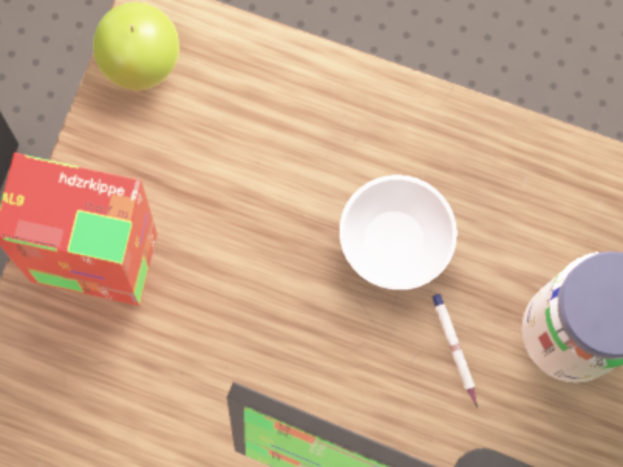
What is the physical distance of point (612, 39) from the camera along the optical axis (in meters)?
1.972

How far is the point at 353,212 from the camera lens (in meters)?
1.050

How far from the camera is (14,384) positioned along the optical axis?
1022mm

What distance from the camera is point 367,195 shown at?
105.2 centimetres

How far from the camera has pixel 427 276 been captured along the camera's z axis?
3.398ft

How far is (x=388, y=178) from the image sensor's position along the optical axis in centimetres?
104.6

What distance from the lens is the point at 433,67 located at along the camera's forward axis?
1.948m

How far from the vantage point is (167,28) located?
1045 millimetres

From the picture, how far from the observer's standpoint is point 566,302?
36.69 inches
